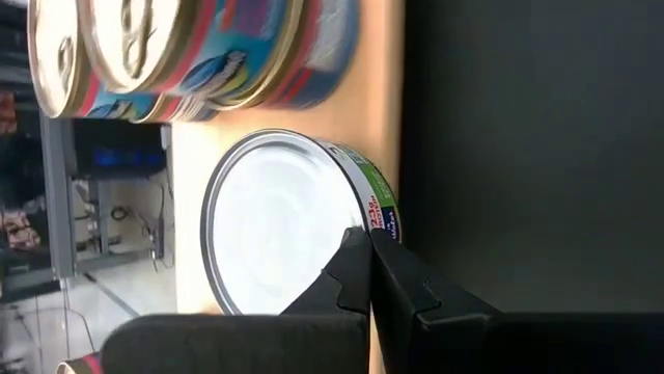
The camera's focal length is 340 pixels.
How far is the plain-lidded green-label tin at x=280, y=224 from me, looking through this camera? [cm] -> The camera is separated from the plain-lidded green-label tin at x=280, y=224 by 13.5 centimeters.
Tell me the distance from the camera to the surface at x=270, y=291. [cm] -> From the viewpoint of this photo, the surface at x=270, y=291 is 13.9 centimeters away.
What's the distance from my viewpoint to the surface at x=173, y=252? [cm] -> From the lens, the surface at x=173, y=252 is about 218.6 centimeters away.
Please tell me the depth of the surface at x=101, y=96 as seen from the camera. [cm] -> The z-distance from the camera to the surface at x=101, y=96 is 16.6 centimeters.
Is the surface at x=619, y=86 more in the foreground than the surface at x=99, y=301? Reply YES or NO. -> YES
Quick one: depth of the surface at x=64, y=29? [cm] -> The scene depth at the surface at x=64, y=29 is 16.7 centimeters.
Is the camera more than 10 centimeters away from the surface at x=564, y=243? Reply YES or NO. -> YES
How far from the plain-lidded green-label tin at x=280, y=224 is the surface at x=64, y=29? [cm] -> The distance of the surface at x=64, y=29 from the plain-lidded green-label tin at x=280, y=224 is about 15.1 centimeters.
